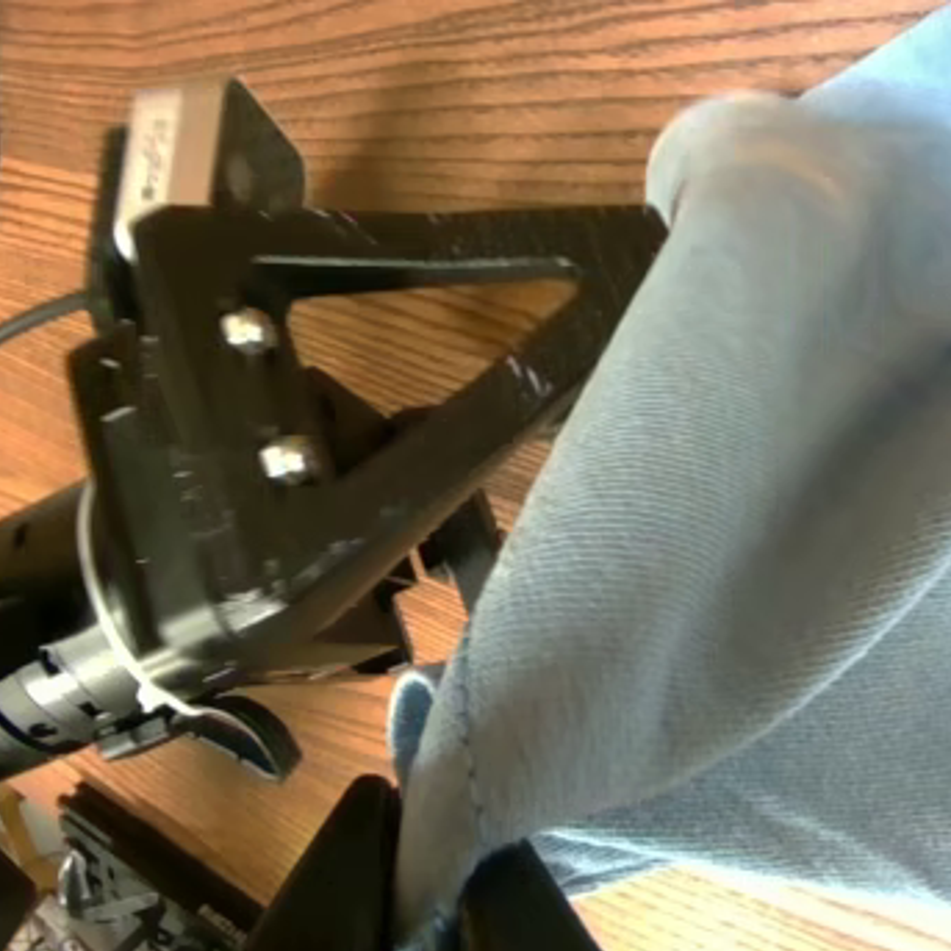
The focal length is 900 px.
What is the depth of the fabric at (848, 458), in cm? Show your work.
Real span ≈ 18.5 cm
Edge pixels: (848, 73), (848, 888)
Span in the image = 888 − 73 = 815 px
Distance from the camera = focal length × real span / span in the image = 900 × 18.5 / 815 = 20.4 cm
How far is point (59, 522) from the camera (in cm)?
17.9
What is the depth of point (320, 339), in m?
0.323
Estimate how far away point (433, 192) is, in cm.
27.7
